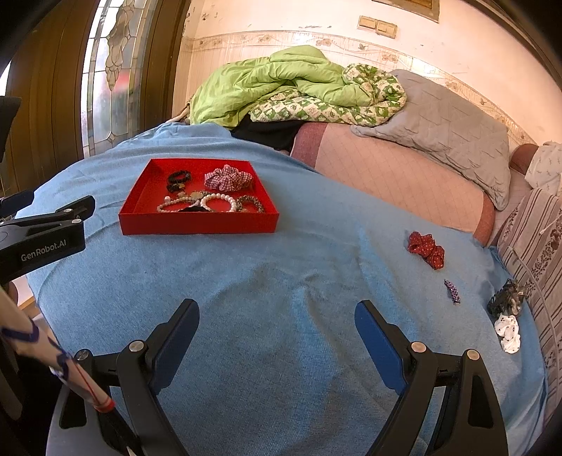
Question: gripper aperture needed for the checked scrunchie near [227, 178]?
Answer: 9.7 cm.

